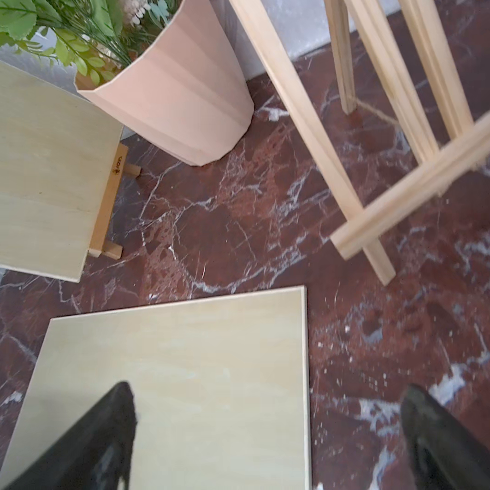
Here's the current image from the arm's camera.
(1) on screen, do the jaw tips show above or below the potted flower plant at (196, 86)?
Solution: below
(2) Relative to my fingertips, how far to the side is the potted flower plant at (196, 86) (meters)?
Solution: 0.09 m to the left
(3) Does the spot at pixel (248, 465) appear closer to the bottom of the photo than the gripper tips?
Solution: yes
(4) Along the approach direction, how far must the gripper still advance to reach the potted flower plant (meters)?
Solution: 0.34 m
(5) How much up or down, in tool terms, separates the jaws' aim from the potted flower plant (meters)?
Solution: 0.05 m up
